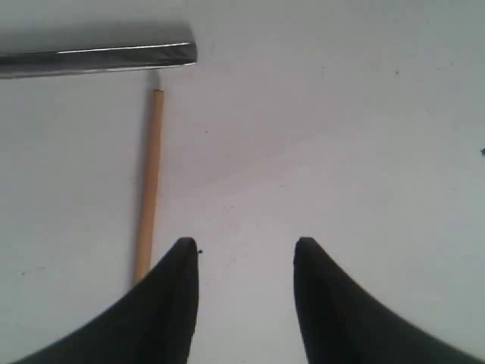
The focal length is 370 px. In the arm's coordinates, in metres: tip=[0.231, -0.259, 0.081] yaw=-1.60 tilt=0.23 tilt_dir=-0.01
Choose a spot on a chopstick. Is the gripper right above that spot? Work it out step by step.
Chopstick: at (149, 182)
Going straight down, the gripper lands at: (245, 217)
Gap right in the picture ≈ -0.045 m
Gap up in the picture ≈ 0.018 m
Picture right, in the arm's axes = (cos(yaw), sin(yaw)) = (cos(-1.60), sin(-1.60)) = (-0.029, -1.000)
Picture up, in the arm's axes = (-sin(yaw), cos(yaw)) = (1.000, -0.029)
Move = gap right × picture right + gap up × picture up = -0.045 × (-0.029, -1.000) + 0.018 × (1.000, -0.029) = (0.019, 0.044) m
Goal = tip + move = (0.231, -0.259) + (0.019, 0.044) = (0.250, -0.215) m
Distance to move = √(0.019² + 0.044²) = 0.048 m
Lined up (within 0.02 m)? 0.048 ≥ 0.02, so no
